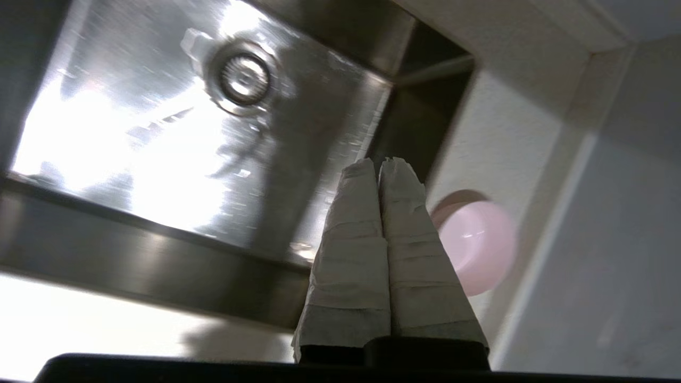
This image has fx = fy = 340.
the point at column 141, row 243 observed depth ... 48.0 centimeters.
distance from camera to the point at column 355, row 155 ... 61.8 centimeters.
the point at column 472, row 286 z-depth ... 44.0 centimeters.
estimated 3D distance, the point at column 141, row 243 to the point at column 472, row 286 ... 45.6 centimeters.
